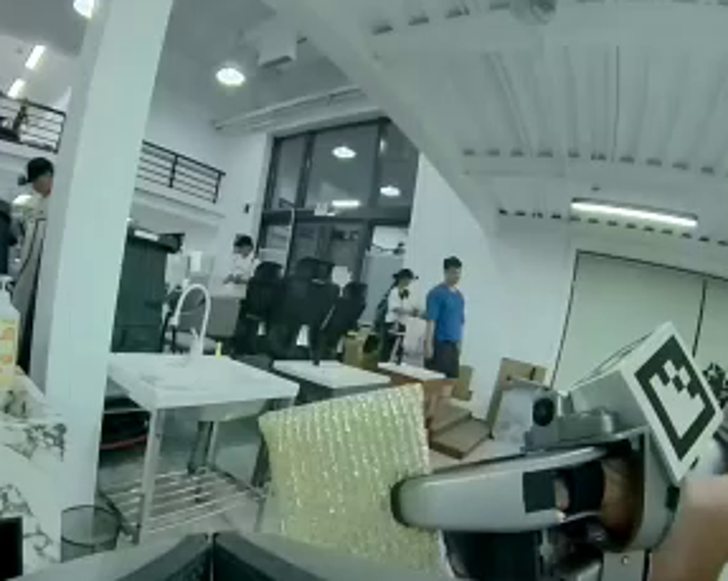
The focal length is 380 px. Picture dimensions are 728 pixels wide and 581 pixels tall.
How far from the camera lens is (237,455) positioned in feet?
6.71

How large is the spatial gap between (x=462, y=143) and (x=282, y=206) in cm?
425.5

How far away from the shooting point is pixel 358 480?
195 millimetres

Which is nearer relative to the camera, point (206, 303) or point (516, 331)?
point (206, 303)

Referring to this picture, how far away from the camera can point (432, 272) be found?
20.898ft

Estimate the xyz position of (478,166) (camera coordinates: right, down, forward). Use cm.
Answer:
(121.2, -127.3, 423.8)

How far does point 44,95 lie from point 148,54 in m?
5.83

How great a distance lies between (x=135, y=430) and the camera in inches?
59.77

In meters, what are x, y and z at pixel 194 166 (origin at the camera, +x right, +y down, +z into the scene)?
(-2.687, -2.197, 6.017)

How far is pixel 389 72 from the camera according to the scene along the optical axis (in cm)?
278.0

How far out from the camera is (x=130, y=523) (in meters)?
1.03

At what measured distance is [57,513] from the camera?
54.6 cm

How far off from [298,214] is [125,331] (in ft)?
19.69

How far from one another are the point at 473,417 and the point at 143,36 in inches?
233.63

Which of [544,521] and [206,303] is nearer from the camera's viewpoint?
[544,521]

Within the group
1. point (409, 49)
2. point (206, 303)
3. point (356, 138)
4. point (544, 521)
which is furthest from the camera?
point (356, 138)

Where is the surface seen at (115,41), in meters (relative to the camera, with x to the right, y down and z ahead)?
(-0.698, -0.845, 0.975)

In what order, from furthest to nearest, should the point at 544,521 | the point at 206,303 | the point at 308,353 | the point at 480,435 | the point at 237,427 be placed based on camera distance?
the point at 480,435
the point at 308,353
the point at 237,427
the point at 206,303
the point at 544,521

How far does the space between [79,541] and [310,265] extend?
247.5 cm

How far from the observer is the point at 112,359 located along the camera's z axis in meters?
1.18

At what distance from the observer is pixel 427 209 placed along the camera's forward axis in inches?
254.71

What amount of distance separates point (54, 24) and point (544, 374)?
8009 millimetres
